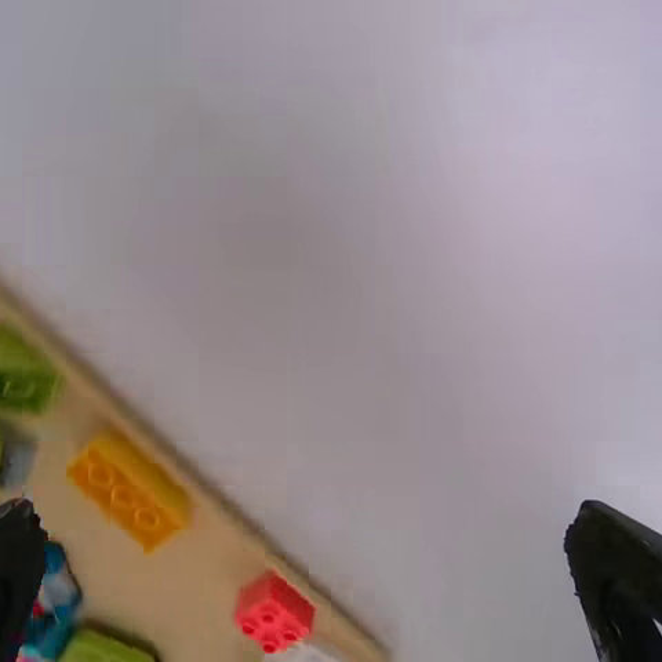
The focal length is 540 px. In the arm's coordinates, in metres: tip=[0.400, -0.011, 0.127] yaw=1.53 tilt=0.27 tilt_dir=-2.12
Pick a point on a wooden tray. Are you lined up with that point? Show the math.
Wooden tray: at (199, 581)
Going straight down, the gripper lands at: (382, 306)
Gap right in the picture ≈ -0.099 m
Gap up in the picture ≈ -0.173 m
Picture right, in the arm's axes = (cos(yaw), sin(yaw)) = (cos(1.53), sin(1.53)) = (0.041, 0.999)
Picture up, in the arm's axes = (-sin(yaw), cos(yaw)) = (-0.999, 0.041)
Move = gap right * picture right + gap up * picture up = -0.099 * (0.041, 0.999) + (-0.173) * (-0.999, 0.041) = (0.169, -0.106) m
New position = tip + move = (0.400, -0.011) + (0.169, -0.106) = (0.569, -0.117) m
Distance to move = sqrt(0.169^2 + (-0.106)^2) = 0.199 m
Lined up (within 0.02 m)? 0.199 >= 0.02, so no
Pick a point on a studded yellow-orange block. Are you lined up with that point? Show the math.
Studded yellow-orange block: at (131, 490)
Going straight down, the gripper lands at: (382, 306)
Gap right in the picture ≈ -0.117 m
Gap up in the picture ≈ -0.095 m
Picture right, in the arm's axes = (cos(yaw), sin(yaw)) = (cos(1.53), sin(1.53)) = (0.041, 0.999)
Picture up, in the arm's axes = (-sin(yaw), cos(yaw)) = (-0.999, 0.041)
Move = gap right * picture right + gap up * picture up = -0.117 * (0.041, 0.999) + (-0.095) * (-0.999, 0.041) = (0.090, -0.121) m
New position = tip + move = (0.400, -0.011) + (0.090, -0.121) = (0.490, -0.132) m
Distance to move = sqrt(0.090^2 + (-0.121)^2) = 0.151 m
Lined up (within 0.02 m)? 0.151 >= 0.02, so no
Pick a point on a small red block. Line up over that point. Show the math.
Small red block: at (276, 613)
Going straight down, the gripper lands at: (382, 306)
Gap right in the picture ≈ -0.047 m
Gap up in the picture ≈ -0.166 m
Picture right, in the arm's axes = (cos(yaw), sin(yaw)) = (cos(1.53), sin(1.53)) = (0.041, 0.999)
Picture up, in the arm's axes = (-sin(yaw), cos(yaw)) = (-0.999, 0.041)
Move = gap right * picture right + gap up * picture up = -0.047 * (0.041, 0.999) + (-0.166) * (-0.999, 0.041) = (0.164, -0.054) m
New position = tip + move = (0.400, -0.011) + (0.164, -0.054) = (0.564, -0.065) m
Distance to move = sqrt(0.164^2 + (-0.054)^2) = 0.173 m
Lined up to begin with (within 0.02 m)? 0.173 >= 0.02, so no
